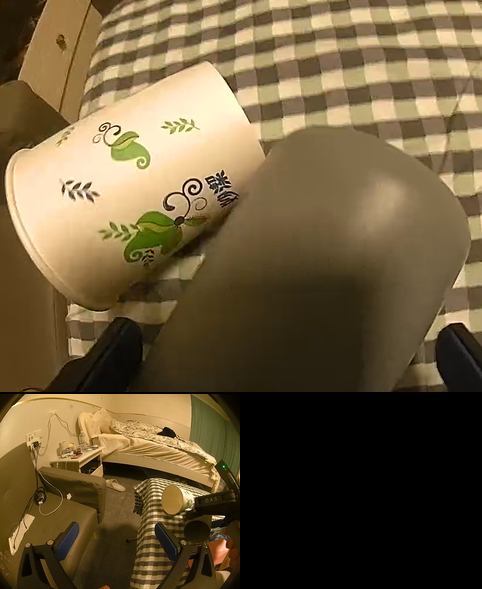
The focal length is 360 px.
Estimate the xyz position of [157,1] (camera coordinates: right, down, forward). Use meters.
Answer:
(-0.057, -0.124, 0.206)

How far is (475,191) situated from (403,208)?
75 mm

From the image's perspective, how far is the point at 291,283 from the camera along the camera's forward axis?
3.13 inches

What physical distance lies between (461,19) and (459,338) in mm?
151

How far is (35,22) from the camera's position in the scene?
0.794 metres

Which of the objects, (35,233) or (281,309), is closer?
(281,309)

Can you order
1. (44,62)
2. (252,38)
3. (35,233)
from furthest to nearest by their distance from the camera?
(44,62) > (252,38) > (35,233)

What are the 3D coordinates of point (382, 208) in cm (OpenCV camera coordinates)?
(3.2, 0.2, 7.8)

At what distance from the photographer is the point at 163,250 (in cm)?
12.1

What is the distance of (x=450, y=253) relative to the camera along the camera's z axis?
80mm

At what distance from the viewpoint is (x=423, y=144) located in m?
0.136

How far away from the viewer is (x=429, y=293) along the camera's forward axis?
78 millimetres

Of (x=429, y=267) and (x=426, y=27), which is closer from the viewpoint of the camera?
(x=429, y=267)

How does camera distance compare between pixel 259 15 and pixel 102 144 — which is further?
pixel 259 15

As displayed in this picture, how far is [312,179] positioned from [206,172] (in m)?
0.039

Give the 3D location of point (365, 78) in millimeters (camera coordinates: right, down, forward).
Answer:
(54, -53, 150)

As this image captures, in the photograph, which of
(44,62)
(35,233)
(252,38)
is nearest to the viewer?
(35,233)

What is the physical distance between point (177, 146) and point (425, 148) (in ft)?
0.322

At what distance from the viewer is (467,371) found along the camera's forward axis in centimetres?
7.3

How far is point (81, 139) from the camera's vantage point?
112mm

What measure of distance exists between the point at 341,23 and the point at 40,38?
86.2 centimetres

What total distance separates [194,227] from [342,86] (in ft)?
0.294

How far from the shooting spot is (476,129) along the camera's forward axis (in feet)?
0.427
